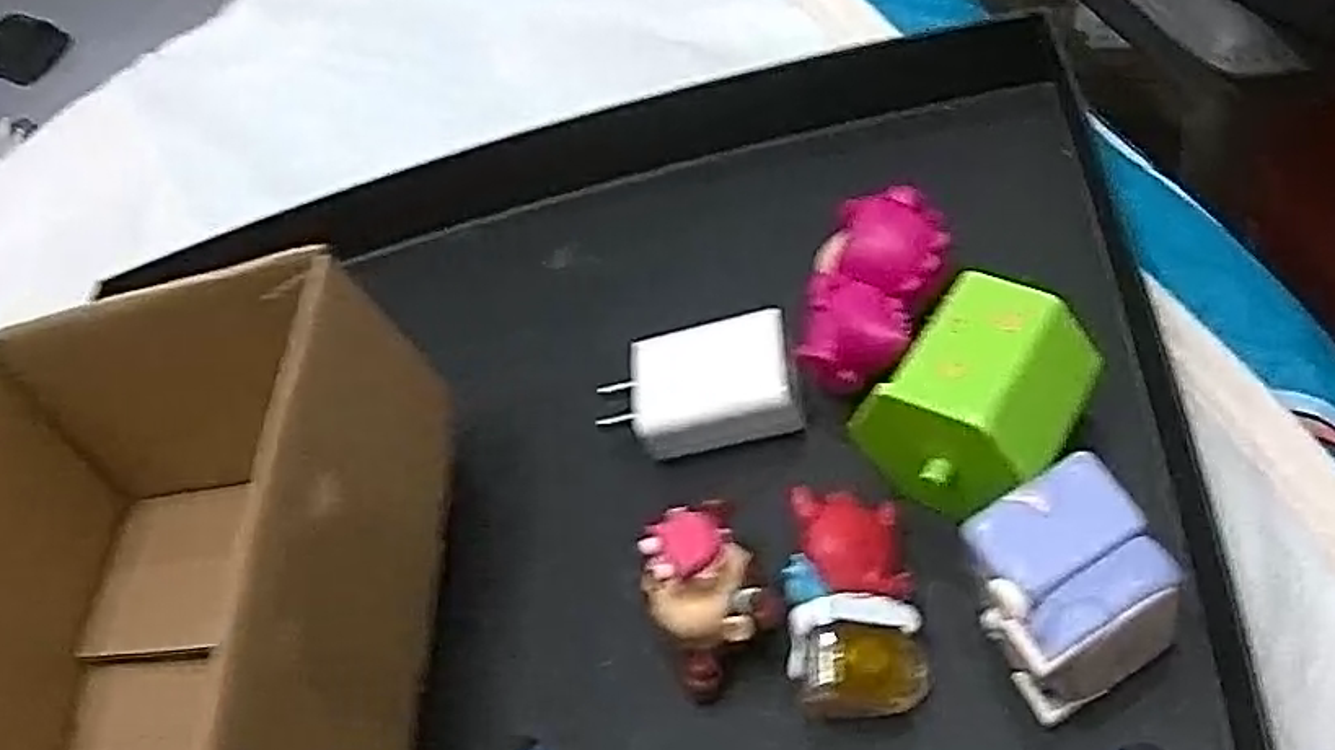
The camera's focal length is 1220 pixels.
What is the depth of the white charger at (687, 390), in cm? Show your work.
Actual span ≈ 5.1 cm
Edges: (631, 403), (790, 368)
Apparent span = sqrt((790 - 631)^2 + (403 - 368)^2) = 163 px
Distance = focal length * actual span / apparent span = 1220 * 5.1 / 163 = 38.2 cm
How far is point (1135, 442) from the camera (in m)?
0.351
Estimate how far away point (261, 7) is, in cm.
62.2
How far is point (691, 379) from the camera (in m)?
0.373
